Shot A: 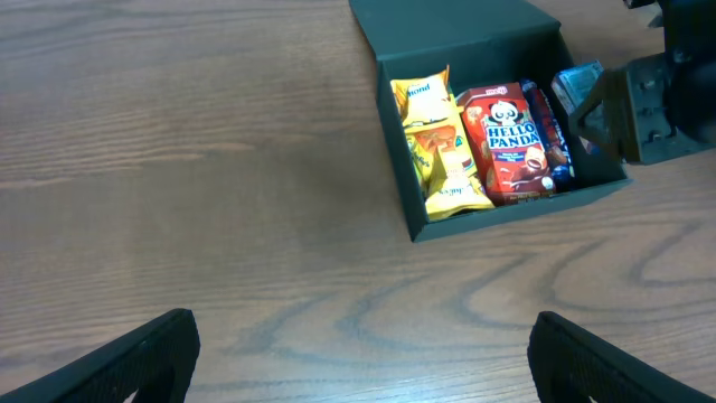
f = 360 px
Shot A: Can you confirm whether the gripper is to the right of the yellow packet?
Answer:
no
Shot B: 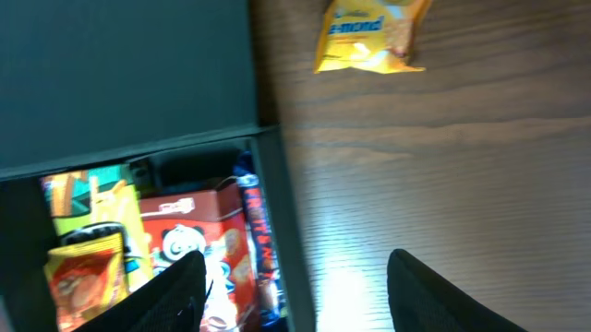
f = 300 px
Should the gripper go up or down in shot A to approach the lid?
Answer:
up
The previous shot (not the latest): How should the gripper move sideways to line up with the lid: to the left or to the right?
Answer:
right
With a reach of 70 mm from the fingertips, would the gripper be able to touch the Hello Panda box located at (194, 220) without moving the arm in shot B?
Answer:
no
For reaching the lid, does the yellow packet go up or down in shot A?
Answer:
up
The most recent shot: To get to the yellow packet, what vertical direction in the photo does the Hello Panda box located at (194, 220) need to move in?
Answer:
down
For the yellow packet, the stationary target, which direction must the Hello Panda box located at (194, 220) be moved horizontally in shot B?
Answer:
left
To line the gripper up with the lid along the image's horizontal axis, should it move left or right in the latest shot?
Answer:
left
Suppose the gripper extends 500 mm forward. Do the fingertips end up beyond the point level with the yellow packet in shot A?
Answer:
yes
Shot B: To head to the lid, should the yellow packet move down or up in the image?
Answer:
up
